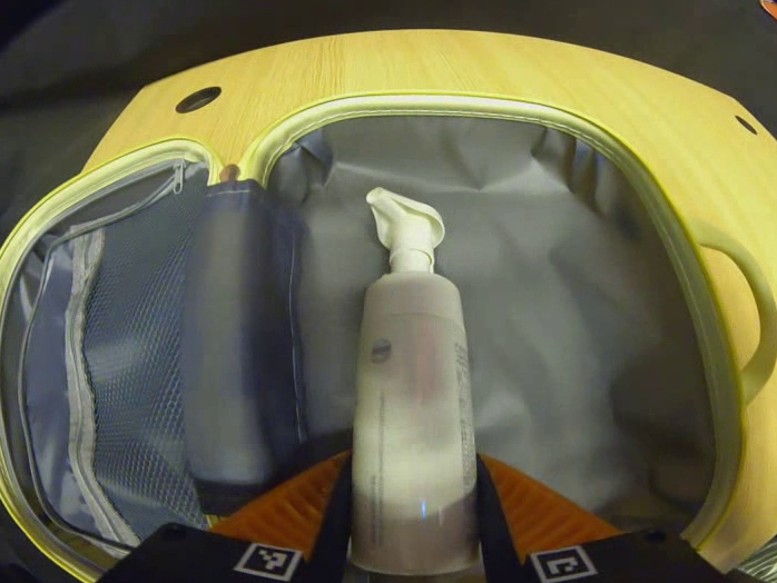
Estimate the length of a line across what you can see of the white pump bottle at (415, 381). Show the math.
Real size ≈ 4.4 cm
Edges: (356, 381), (469, 382)
Size in the image = √((469 − 356)² + (382 − 381)²) = 113 px
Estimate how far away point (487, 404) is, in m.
0.196
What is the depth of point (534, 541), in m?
0.078
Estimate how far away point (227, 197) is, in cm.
15.8
